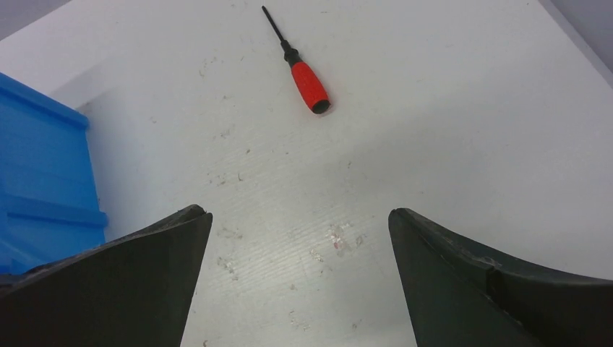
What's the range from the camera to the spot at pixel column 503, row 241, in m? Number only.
0.243
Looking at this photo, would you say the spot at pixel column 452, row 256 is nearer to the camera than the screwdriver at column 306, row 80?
Yes
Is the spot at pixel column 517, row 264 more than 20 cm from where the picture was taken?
No
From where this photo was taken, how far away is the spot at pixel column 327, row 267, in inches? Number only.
10.7
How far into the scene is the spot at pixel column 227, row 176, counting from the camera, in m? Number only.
0.323
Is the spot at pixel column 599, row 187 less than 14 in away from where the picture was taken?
Yes
